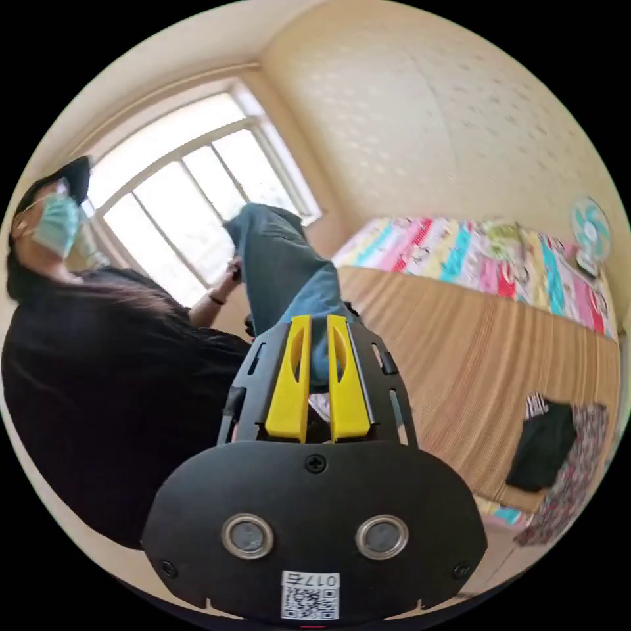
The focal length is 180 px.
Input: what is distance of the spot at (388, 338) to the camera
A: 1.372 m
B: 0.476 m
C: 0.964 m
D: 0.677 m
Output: D
